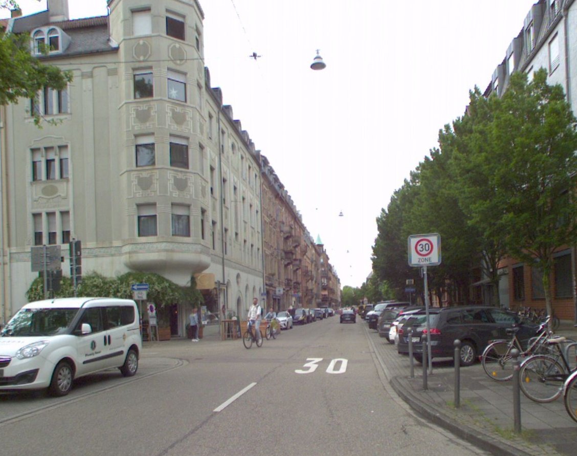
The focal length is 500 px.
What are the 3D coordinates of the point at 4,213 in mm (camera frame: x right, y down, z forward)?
(-15978, -711, 28540)

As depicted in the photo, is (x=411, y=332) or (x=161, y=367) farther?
(x=161, y=367)

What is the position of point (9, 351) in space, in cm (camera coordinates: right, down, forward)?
(-479, 210, 833)

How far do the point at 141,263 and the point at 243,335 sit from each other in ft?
22.0

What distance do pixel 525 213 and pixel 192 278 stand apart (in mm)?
17128

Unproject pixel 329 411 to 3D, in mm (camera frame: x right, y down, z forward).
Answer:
(619, 2706, 7115)

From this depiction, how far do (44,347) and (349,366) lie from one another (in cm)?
764

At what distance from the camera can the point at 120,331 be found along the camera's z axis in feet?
36.3

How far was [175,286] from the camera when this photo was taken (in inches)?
1046

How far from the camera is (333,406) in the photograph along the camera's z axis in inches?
296

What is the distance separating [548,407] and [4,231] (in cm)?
2952

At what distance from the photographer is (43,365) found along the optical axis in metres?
8.43

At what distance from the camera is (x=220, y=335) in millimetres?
30505

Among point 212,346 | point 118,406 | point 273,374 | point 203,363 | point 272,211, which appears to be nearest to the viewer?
point 118,406

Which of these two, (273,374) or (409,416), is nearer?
(409,416)

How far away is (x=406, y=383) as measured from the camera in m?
9.05

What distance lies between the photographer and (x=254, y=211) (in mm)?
47098

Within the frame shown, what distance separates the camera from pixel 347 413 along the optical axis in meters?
6.91

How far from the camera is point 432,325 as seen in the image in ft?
39.0

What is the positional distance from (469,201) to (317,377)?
43.9ft

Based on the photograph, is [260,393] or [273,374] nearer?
[260,393]

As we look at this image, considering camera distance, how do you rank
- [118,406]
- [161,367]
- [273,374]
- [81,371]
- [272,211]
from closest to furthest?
[118,406] → [81,371] → [273,374] → [161,367] → [272,211]

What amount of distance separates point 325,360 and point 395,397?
708cm
